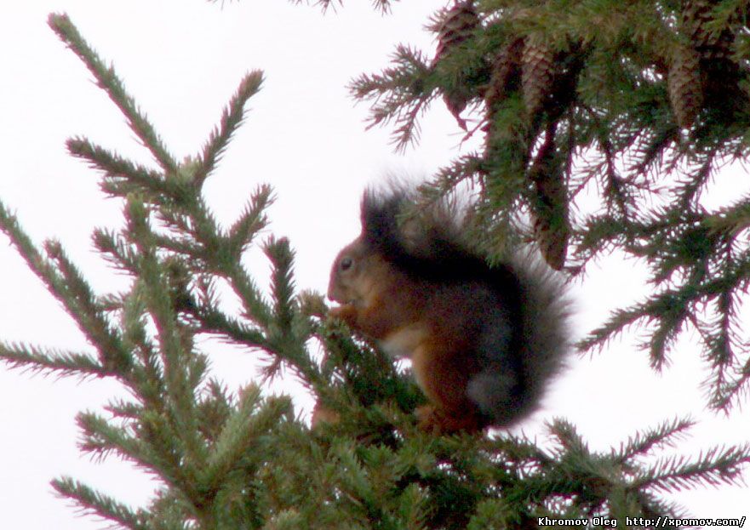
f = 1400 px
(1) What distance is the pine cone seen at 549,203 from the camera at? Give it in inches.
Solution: Depth: 37.3in.
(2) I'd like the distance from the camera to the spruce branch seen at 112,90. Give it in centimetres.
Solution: It's roughly 106.3cm from the lens.
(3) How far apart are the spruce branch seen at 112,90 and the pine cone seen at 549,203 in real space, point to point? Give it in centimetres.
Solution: ~35.1cm
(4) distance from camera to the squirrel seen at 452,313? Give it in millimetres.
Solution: It's roughly 1236mm from the lens.
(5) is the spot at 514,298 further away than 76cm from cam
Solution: Yes.
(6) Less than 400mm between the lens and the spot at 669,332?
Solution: No.
